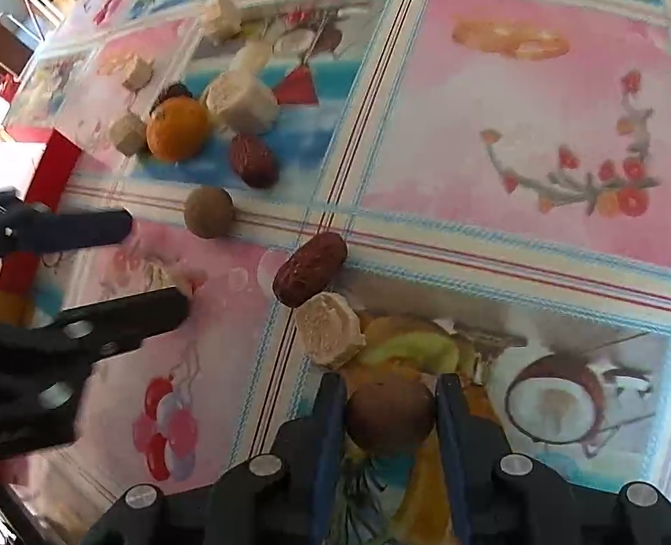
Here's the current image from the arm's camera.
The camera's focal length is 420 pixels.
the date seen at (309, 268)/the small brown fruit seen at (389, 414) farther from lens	date
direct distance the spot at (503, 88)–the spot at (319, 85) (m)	0.085
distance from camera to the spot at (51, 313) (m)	0.218
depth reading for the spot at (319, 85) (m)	0.186
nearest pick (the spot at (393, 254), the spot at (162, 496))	spot at (162, 496)
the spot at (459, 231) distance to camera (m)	0.144
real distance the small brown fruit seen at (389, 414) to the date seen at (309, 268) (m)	0.057
